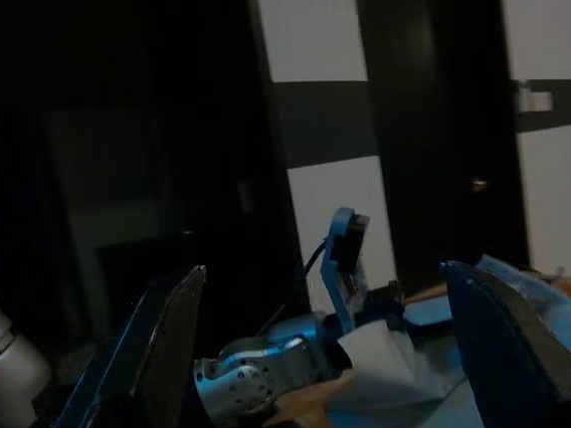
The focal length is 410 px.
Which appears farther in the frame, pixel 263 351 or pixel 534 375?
pixel 263 351

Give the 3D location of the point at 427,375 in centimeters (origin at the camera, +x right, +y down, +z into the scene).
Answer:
(11.0, 12.5, 31.0)

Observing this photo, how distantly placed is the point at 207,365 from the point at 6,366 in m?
0.152

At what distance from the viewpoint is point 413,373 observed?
0.304 metres

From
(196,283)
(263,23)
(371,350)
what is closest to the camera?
(196,283)

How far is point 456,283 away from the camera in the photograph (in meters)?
0.098

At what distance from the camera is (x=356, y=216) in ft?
1.030

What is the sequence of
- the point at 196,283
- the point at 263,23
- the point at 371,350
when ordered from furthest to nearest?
the point at 263,23, the point at 371,350, the point at 196,283

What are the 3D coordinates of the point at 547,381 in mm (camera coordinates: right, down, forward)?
(42, 27, 65)

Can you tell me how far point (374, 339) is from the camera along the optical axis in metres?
0.303

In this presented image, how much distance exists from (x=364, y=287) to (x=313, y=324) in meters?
0.052

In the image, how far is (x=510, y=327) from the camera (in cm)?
7.6

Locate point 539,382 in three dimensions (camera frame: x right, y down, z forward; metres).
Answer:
(0.042, 0.028, 0.066)

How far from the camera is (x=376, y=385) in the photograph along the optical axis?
29.7 cm

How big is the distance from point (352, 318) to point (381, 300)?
0.118 ft

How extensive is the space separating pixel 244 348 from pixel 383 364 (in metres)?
0.110

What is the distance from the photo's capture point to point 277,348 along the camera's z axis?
32.3 cm

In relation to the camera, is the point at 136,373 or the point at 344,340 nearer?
the point at 136,373

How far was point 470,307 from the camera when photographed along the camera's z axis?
90mm

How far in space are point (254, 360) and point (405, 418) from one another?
12.3 cm

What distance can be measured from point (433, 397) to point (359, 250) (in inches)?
4.88

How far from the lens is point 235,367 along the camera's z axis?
1.052ft

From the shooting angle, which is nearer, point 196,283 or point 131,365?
point 131,365
